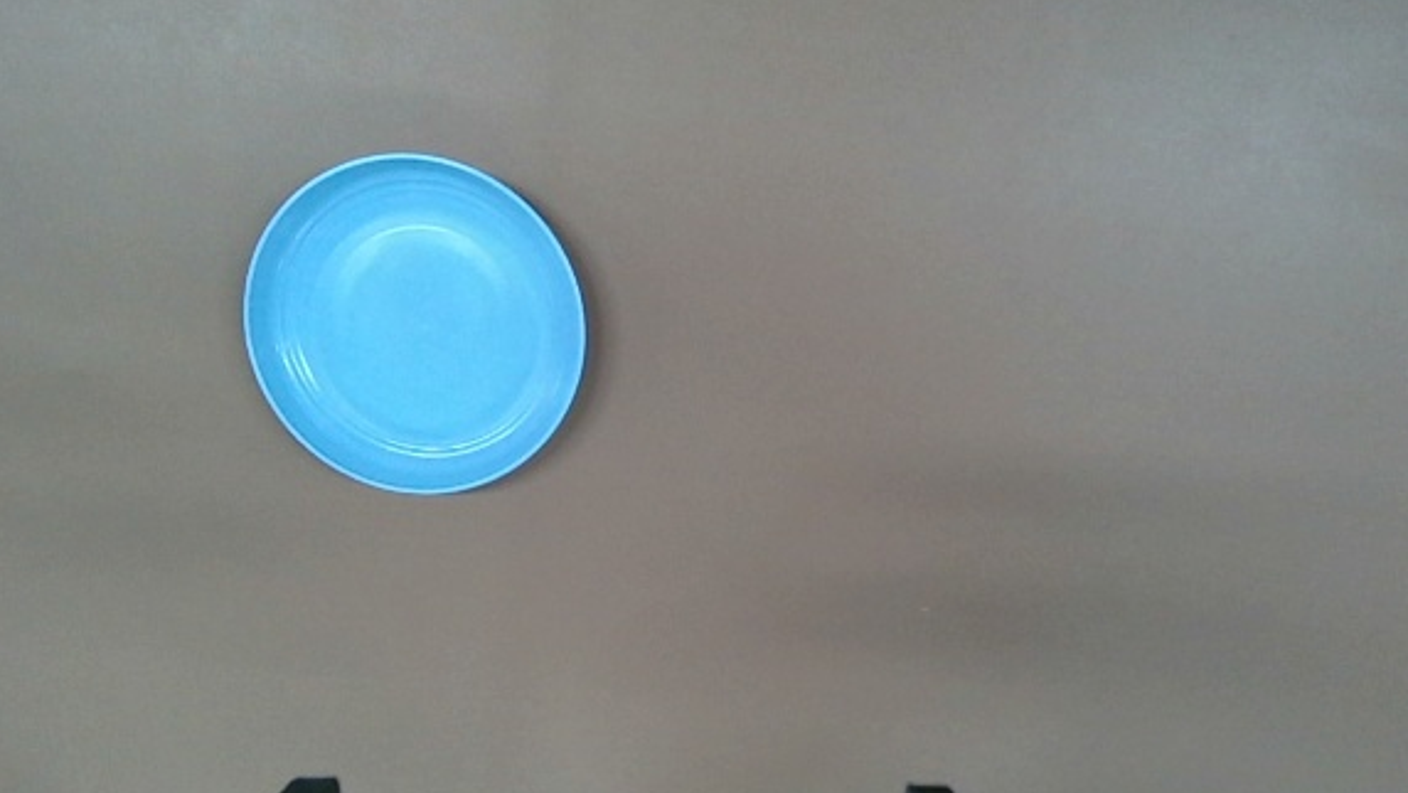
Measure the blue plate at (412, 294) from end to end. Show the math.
Real span ≈ 19.7 cm
Opposite edges: (244, 323), (582, 323)
Apparent span = 582 - 244 = 338 px
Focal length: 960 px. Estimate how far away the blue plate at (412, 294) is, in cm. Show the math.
Distance = focal length × real span / apparent span = 960 × 19.7 / 338 = 56.0 cm
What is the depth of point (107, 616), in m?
0.620
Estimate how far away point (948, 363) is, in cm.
58.3
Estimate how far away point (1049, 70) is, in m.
0.540
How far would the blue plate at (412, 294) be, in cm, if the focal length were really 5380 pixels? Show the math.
Distance = focal length × real span / apparent span = 5380 × 19.7 / 338 = 313.6 cm
